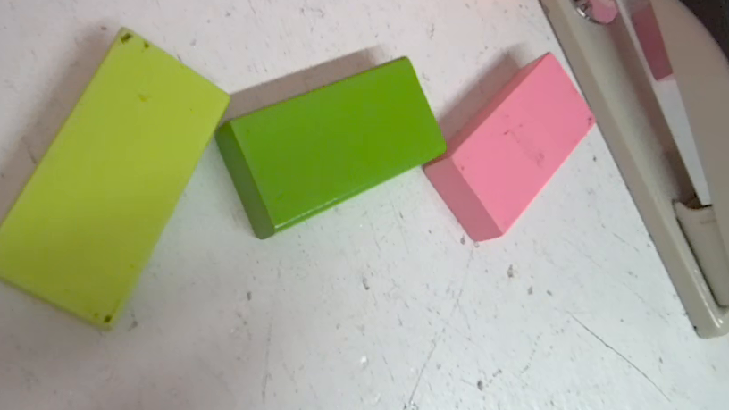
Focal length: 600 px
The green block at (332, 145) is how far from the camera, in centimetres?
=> 15.9
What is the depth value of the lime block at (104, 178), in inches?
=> 5.2
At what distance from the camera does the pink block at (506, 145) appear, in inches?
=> 7.3
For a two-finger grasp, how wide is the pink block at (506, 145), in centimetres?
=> 3.0
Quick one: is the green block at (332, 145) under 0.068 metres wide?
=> yep
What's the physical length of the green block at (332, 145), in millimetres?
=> 60
